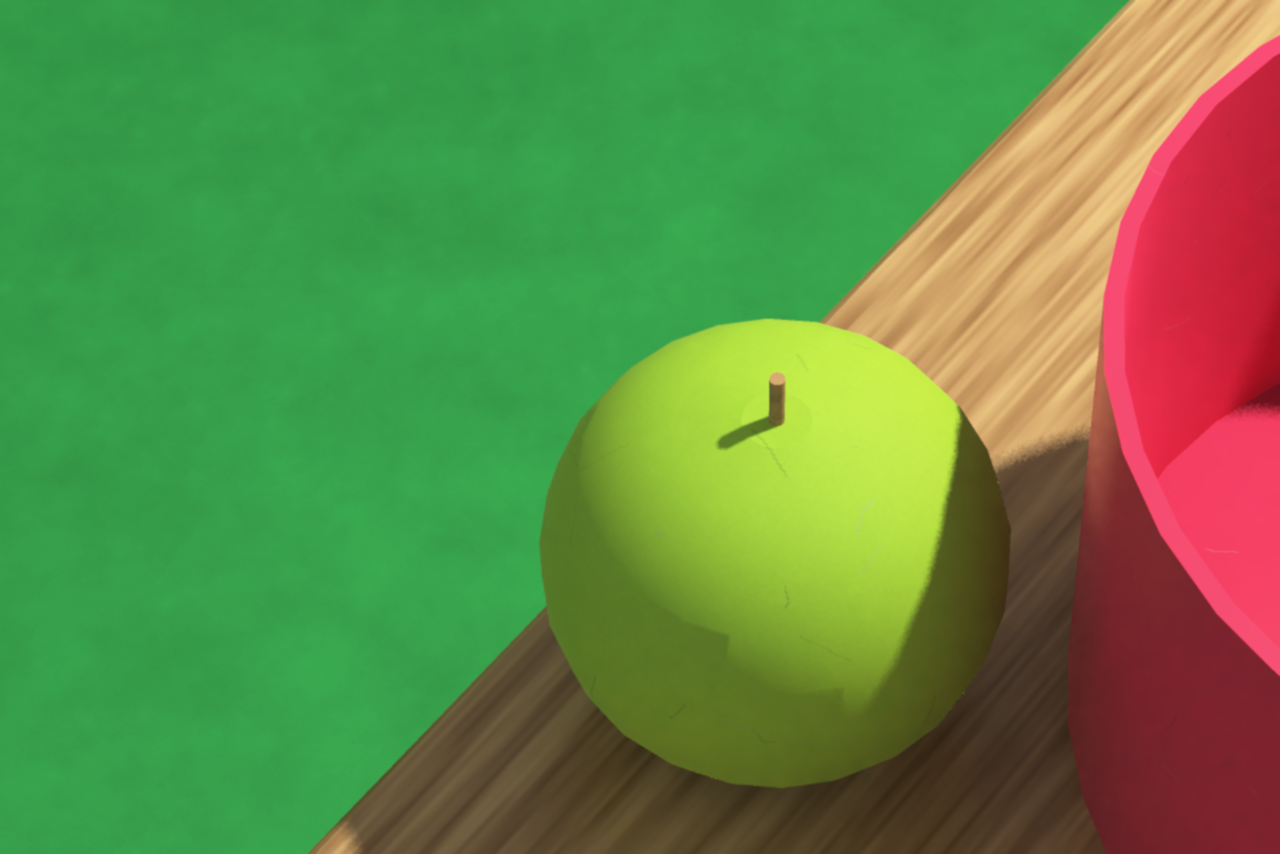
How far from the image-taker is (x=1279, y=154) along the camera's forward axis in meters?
0.519

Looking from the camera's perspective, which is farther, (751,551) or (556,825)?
(556,825)

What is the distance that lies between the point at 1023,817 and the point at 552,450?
948mm

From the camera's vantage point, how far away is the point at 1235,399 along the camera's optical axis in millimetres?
567

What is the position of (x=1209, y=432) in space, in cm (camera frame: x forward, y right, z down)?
(56.7, 10.2, 0.1)

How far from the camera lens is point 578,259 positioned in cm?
153.5

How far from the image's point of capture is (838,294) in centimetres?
151.8

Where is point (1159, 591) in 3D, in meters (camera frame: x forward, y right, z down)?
(0.451, 0.074, 0.023)

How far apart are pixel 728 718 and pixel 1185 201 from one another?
0.358 ft

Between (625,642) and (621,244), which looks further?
(621,244)

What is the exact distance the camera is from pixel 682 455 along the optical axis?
1.595 feet

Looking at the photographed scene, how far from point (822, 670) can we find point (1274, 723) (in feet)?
0.247

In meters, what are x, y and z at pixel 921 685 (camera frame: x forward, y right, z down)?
(0.491, 0.044, 0.040)

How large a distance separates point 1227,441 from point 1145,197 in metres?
0.097

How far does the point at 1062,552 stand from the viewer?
0.557m

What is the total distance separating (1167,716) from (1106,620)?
0.071 feet

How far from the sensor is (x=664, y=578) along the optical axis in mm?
482

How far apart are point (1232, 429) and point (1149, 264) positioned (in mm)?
81

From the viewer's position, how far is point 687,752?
49.8cm

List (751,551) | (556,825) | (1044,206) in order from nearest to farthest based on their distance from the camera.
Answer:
(751,551) → (556,825) → (1044,206)

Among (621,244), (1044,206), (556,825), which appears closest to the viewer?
(556,825)

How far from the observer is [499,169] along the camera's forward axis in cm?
157.3
